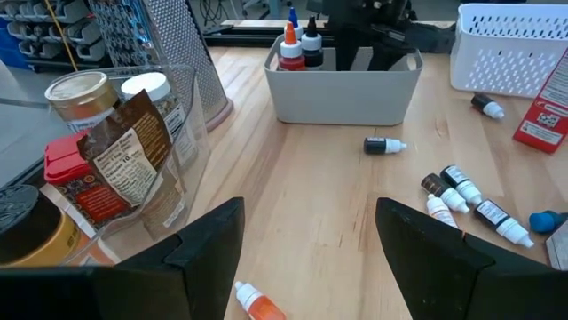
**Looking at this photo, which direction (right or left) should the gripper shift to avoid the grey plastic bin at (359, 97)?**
Left.

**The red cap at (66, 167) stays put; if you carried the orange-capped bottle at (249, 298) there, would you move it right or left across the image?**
Left.

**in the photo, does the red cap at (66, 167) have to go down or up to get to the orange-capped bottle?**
Down.

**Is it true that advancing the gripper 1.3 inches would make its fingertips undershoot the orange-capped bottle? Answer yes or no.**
Yes.

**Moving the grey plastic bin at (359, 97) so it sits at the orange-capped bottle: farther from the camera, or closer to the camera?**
Closer.

